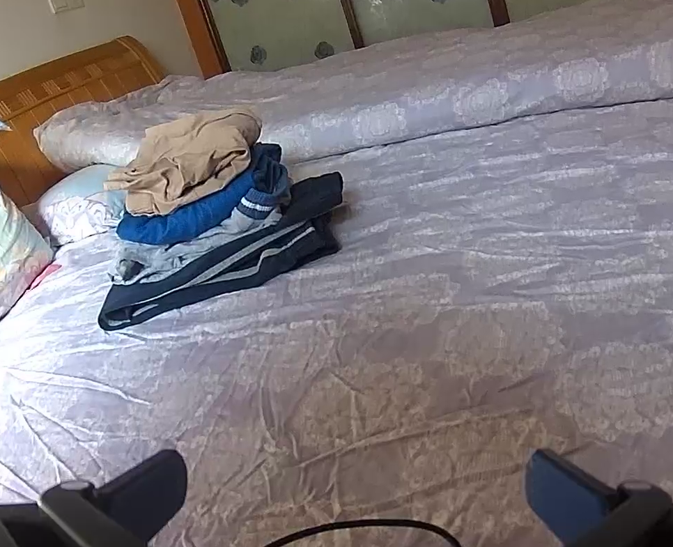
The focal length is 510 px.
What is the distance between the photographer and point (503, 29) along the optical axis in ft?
4.27

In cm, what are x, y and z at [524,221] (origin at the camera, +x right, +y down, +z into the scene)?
(20.9, -6.1, 55.7)

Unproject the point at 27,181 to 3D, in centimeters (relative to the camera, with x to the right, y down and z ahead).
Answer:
(-86.1, -27.9, 126.3)

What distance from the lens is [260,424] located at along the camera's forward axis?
39.4cm

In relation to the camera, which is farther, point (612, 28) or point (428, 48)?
point (428, 48)

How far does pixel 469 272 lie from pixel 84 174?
1.03 meters

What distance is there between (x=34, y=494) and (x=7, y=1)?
1.69 metres

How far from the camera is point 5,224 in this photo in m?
0.89

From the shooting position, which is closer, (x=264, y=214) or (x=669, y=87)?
(x=264, y=214)

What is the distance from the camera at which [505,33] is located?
1.24 meters

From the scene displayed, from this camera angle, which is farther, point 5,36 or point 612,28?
point 5,36

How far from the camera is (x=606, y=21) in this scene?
1021 mm

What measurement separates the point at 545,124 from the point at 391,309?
55.2 centimetres

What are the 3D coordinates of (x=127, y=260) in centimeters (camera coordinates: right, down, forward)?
(-26.9, -2.2, 63.5)

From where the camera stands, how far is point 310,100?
1.15 metres

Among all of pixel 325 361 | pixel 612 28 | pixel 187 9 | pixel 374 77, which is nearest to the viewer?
pixel 325 361

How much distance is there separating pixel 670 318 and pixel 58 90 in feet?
5.66

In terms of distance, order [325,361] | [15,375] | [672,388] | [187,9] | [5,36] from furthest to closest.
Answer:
[187,9], [5,36], [15,375], [325,361], [672,388]

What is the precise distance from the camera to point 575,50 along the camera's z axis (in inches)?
35.02

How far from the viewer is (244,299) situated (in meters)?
0.59

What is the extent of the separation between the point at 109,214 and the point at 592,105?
0.99 metres

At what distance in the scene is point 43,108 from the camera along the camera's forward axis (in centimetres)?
137.6

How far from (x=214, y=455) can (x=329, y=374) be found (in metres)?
0.12
